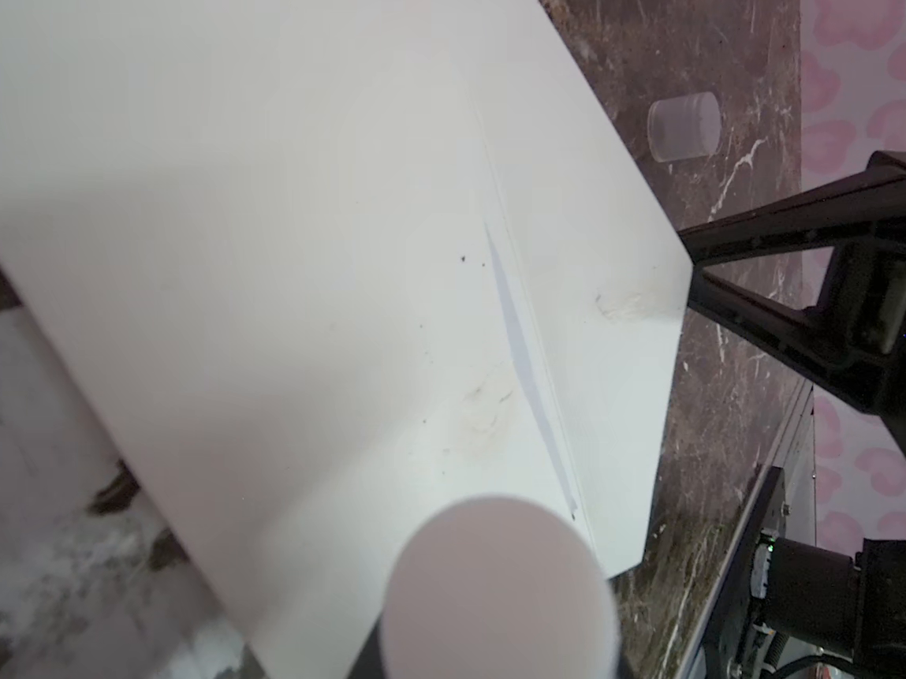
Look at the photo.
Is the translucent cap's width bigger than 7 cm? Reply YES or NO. NO
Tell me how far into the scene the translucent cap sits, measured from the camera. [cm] 23.2 cm
